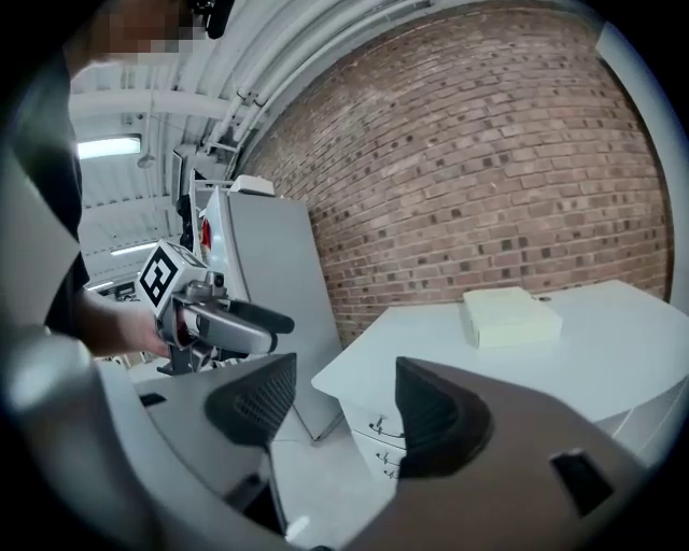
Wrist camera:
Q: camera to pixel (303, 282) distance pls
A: about 911 millimeters
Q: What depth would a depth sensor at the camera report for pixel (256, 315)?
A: about 221 millimeters
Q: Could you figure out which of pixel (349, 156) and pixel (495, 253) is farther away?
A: pixel (349, 156)
